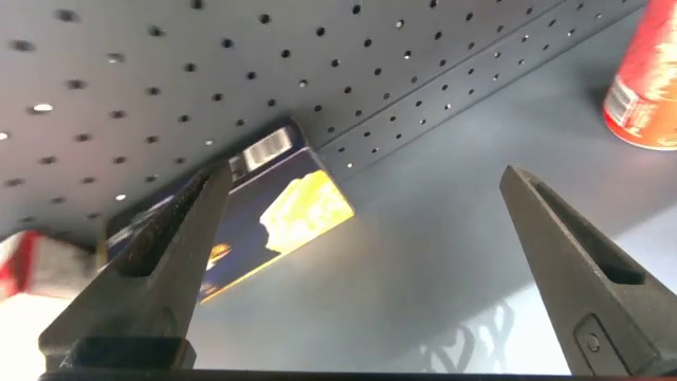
closer to camera (pixel (122,25) vs pixel (434,79)):
Pixel (122,25)
farther item, pixel (105,113) vs pixel (610,262):
Pixel (105,113)
viewer distance to pixel (129,175):
22.6 cm
pixel (440,256) camera distance:
26.1 cm
pixel (467,214) observed depth:
27.0 cm
real distance pixel (122,25) to pixel (610,262):
21.3 cm
